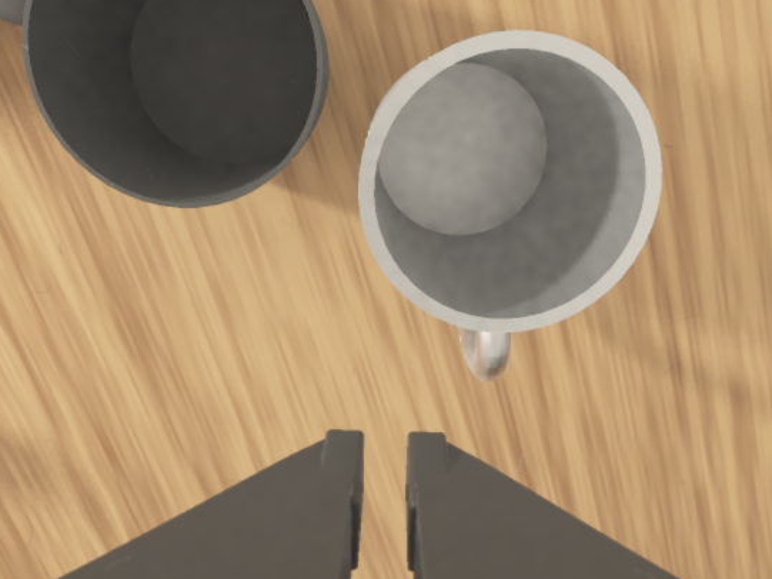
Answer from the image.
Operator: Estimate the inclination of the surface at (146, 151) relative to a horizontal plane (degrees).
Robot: Approx. 85 degrees
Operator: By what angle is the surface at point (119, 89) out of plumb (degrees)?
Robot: Approx. 7 degrees
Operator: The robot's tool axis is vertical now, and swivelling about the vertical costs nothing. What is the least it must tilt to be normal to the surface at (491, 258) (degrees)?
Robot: Approx. 90 degrees
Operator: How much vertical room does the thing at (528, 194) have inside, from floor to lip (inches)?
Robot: Approx. 3 inches
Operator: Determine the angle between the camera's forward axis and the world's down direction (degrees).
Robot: Approx. 19 degrees
